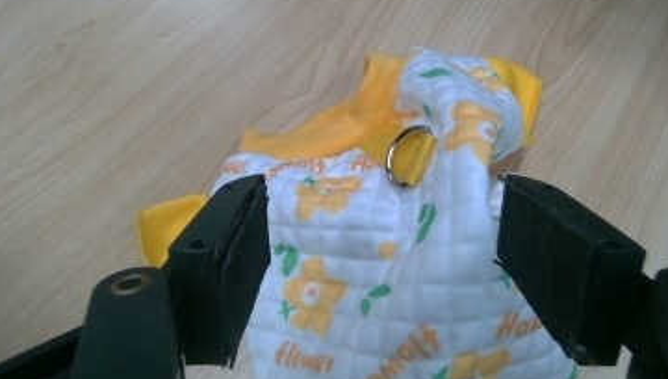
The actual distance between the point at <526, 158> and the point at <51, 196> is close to 11 inches.
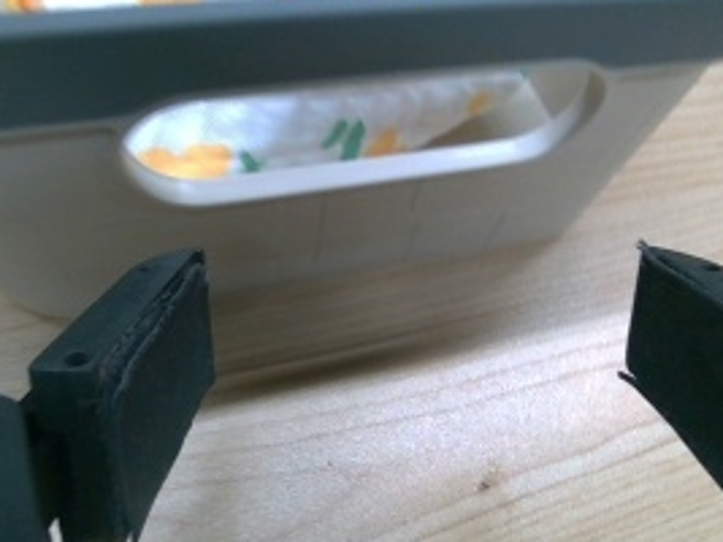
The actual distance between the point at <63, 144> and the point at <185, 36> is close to 1 inch.
